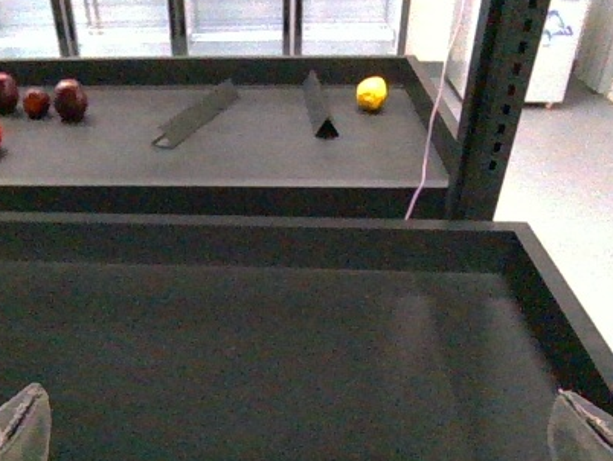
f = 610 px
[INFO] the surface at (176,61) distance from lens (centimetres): 152
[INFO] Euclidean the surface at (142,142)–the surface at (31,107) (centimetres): 33
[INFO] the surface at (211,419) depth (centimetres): 61
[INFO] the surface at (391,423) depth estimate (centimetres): 62
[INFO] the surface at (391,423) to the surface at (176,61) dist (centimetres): 117
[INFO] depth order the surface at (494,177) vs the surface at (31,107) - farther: surface at (31,107)
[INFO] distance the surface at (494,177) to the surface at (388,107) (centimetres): 63
